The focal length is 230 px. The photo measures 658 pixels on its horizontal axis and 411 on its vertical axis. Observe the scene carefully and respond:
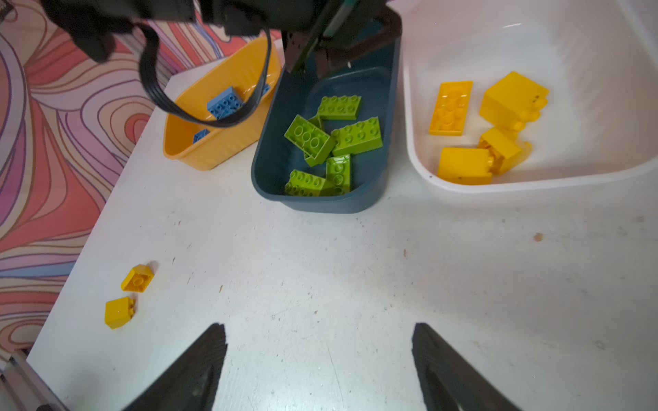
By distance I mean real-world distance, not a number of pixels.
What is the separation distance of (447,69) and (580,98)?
13.1 cm

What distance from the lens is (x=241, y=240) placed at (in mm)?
337

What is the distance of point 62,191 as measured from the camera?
0.539m

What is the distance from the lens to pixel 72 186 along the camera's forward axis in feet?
1.815

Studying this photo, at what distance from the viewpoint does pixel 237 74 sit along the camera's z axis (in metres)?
0.446

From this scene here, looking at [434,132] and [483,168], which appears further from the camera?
[434,132]

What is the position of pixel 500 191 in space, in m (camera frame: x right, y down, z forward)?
(0.135, -0.009, 0.168)

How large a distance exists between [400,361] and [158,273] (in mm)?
384

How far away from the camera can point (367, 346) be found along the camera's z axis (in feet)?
0.729

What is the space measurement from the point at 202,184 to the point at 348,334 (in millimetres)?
346

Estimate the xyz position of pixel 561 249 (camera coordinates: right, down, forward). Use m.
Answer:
(0.204, 0.034, 0.190)

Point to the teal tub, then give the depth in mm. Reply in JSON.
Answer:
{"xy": [320, 202], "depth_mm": 231}

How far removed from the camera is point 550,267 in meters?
0.189

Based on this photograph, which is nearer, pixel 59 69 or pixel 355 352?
pixel 355 352

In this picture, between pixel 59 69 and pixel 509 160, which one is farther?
pixel 59 69

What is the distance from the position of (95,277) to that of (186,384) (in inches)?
22.46

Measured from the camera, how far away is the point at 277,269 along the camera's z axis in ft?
0.968

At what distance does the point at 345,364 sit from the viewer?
0.736 ft
